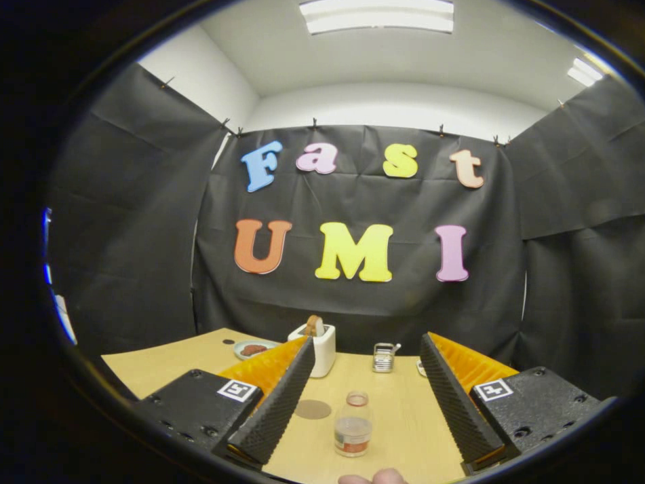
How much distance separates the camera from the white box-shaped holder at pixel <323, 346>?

About 0.592 metres

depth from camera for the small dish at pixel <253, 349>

About 0.719 metres

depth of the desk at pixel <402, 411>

About 0.355 metres

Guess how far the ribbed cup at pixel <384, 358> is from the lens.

About 0.615 metres

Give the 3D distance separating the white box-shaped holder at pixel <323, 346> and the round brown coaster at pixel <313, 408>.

About 0.231 metres

